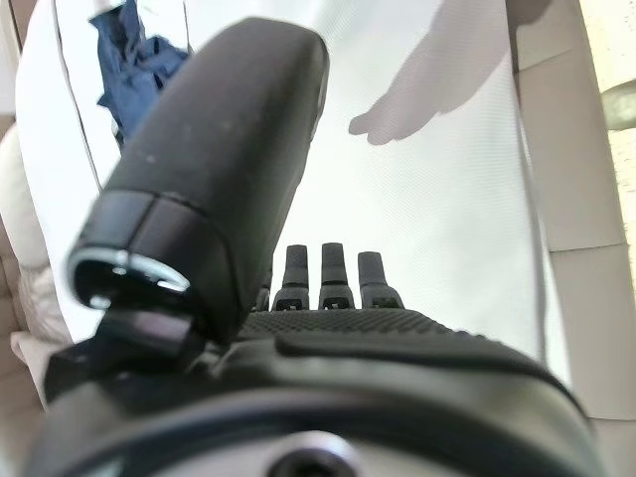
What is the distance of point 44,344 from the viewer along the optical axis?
55.77 inches

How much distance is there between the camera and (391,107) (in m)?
0.312

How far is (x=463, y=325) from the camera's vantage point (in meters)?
0.310

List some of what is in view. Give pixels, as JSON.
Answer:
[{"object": "blue garment", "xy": [130, 56]}]

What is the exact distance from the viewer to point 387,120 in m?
0.313
